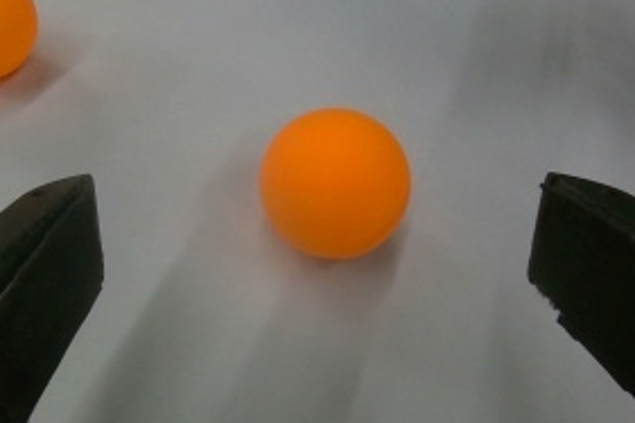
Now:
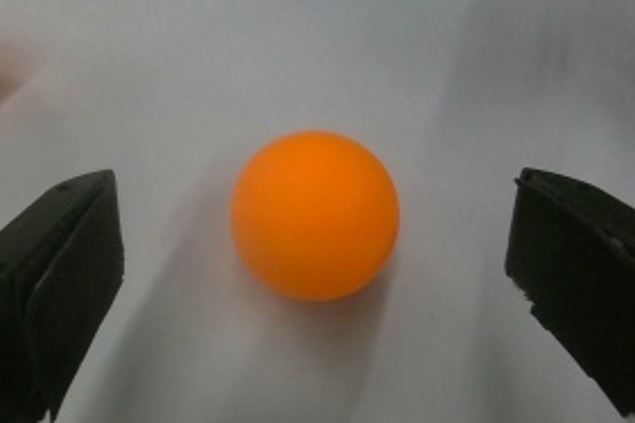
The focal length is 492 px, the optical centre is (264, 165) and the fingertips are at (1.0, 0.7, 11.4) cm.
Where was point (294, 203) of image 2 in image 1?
[318, 168]
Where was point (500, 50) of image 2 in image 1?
[506, 53]
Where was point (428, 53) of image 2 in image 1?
[438, 53]
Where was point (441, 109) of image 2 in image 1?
[450, 104]
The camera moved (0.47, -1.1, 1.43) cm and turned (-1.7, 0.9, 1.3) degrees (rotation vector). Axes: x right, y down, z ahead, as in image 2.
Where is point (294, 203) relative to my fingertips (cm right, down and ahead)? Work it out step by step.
Match in image 1: (318, 168)
Lens distortion: small
With the camera's turn undone = (318, 168) rotated by (1.7, -0.9, -1.3) degrees = (310, 152)
Parallax in y = 152 − 203 = -51 px
Pixels from centre = 152 − 165 = -13 px
Depth = (focal length × move down − pixels from centre × move ahead) ÷ parallax = (492 × (-1.1) − (-13) × 1.43) ÷ (-51) = (-541.2 − (-18.59)) ÷ (-51) = -522.61 ÷ (-51) = 10.2 cm
Right of the camera = (x − centre x) × depth ÷ focal length = (294 − 264) × 10.2 ÷ 492 = 0.6 cm
Down from the camera = (y − centre y) × depth ÷ focal length = (203 − 165) × 10.2 ÷ 492 = 0.8 cm
From the fingertips = (right, down, depth) − fingertips = (0.6, 0.8, 10.2) − (1.0, 0.7, 11.4) = (-0.4, 0.1, -1.2) cm
Between the fingers? yes
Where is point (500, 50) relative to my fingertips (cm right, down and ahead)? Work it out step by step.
Match in image 1: (506, 53)
Lens distortion: small
With the camera's turn undone = (506, 53) rotated by (1.7, -0.9, -1.3) degrees = (495, 33)
Parallax in y = 33 − 50 = -17 px
Pixels from centre = 33 − 165 = -132 px
Depth = (focal length × move down − pixels from centre × move ahead) ÷ parallax = (492 × (-1.1) − (-132) × 1.43) ÷ (-17) = (-541.2 − (-188.76)) ÷ (-17) = -352.44 ÷ (-17) = 20.7 cm
Right of the camera = (x − centre x) × depth ÷ focal length = (500 − 264) × 20.7 ÷ 492 = 9.9 cm
Down from the camera = (y − centre y) × depth ÷ focal length = (50 − 165) × 20.7 ÷ 492 = -4.8 cm
From the fingertips = (right, down, depth) − fingertips = (9.9, -4.8, 20.7) − (1.0, 0.7, 11.4) = (8.9, -5.5, 9.3) cm
Between the fingers? no
